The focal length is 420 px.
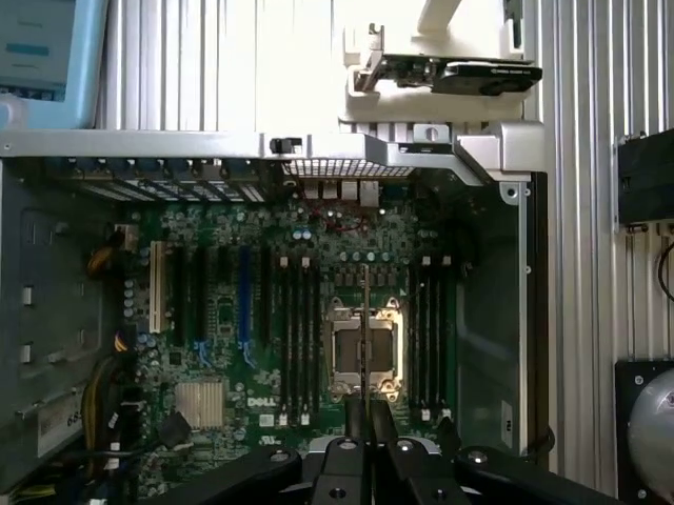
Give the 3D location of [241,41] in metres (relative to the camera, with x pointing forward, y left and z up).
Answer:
(0.427, 0.098, 0.225)

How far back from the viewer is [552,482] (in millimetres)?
89

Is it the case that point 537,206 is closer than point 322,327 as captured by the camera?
Yes

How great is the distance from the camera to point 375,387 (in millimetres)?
406

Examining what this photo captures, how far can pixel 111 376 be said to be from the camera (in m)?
0.32

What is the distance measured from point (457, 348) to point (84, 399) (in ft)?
1.08

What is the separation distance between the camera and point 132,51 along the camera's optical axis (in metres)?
0.42

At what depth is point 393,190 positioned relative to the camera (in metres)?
0.41

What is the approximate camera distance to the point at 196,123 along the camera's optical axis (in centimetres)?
42.0

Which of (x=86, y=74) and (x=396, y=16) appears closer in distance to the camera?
(x=86, y=74)

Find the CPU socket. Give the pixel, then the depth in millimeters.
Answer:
(339, 354), 407 millimeters

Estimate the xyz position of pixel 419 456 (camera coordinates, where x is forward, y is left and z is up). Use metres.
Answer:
(0.102, -0.021, -0.050)

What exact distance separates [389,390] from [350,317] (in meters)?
0.08

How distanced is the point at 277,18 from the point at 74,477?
1.544ft

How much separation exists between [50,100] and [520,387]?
1.528ft

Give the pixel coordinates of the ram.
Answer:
[362, 317]

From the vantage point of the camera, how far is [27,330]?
0.28 metres

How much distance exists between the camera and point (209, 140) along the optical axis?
256mm

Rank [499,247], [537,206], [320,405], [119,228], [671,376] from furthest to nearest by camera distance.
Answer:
[671,376] → [320,405] → [119,228] → [499,247] → [537,206]
